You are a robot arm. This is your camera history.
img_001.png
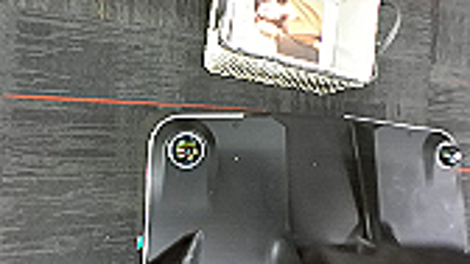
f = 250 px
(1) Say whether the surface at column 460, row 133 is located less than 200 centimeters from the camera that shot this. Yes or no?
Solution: Yes.
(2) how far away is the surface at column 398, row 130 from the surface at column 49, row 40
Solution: About 77.2 centimeters.
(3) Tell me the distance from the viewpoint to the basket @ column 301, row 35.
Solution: About 61.5 centimeters.
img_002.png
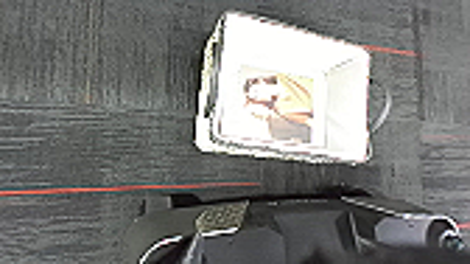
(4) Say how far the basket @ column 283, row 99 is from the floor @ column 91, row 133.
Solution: Looks like 45.2 centimeters.
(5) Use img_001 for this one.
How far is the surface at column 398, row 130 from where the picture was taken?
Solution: The depth is 50.7 centimeters.
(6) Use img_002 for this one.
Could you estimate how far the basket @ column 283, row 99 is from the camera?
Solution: Depth: 60.7 centimeters.
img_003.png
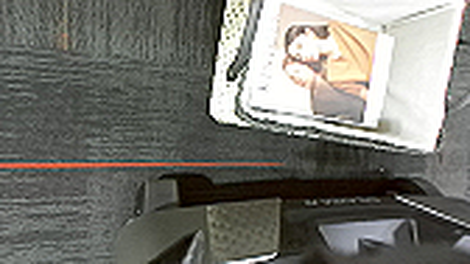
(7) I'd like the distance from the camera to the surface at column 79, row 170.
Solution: Looks like 43.0 centimeters.
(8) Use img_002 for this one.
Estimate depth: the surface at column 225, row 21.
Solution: I'd say 50.3 centimeters.
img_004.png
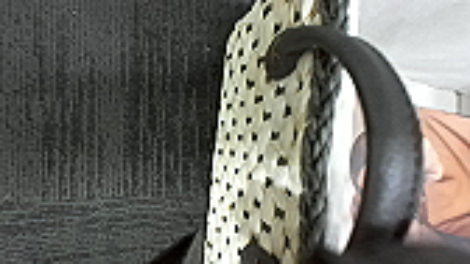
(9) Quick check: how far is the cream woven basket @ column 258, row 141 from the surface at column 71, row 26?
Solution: The distance is about 19.8 centimeters.
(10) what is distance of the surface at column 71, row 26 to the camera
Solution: Maybe 22.4 centimeters.
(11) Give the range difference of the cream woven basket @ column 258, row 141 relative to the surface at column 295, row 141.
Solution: The gap is 4.4 centimeters.
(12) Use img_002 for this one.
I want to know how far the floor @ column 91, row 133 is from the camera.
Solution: About 56.2 centimeters.
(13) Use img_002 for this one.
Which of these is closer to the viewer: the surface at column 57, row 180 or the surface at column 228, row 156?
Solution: the surface at column 57, row 180
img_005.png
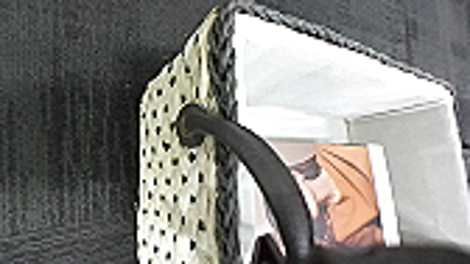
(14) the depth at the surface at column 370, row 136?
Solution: Maybe 42.5 centimeters.
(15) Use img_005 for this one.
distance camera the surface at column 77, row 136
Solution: It's roughly 27.2 centimeters from the lens.
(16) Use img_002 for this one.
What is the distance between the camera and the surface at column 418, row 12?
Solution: 92.2 centimeters or so.
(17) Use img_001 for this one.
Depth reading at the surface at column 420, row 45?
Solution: Roughly 86.9 centimeters.
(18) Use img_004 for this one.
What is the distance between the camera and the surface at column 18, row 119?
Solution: I'd say 20.9 centimeters.
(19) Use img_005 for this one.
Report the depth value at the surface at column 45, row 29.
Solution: That's 26.1 centimeters.
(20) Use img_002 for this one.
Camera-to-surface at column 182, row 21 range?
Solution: Around 65.0 centimeters.
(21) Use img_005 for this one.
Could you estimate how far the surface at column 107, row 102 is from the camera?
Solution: I'd estimate 29.1 centimeters.
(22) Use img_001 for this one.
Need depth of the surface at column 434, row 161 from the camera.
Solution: The camera is 52.0 centimeters from the surface at column 434, row 161.
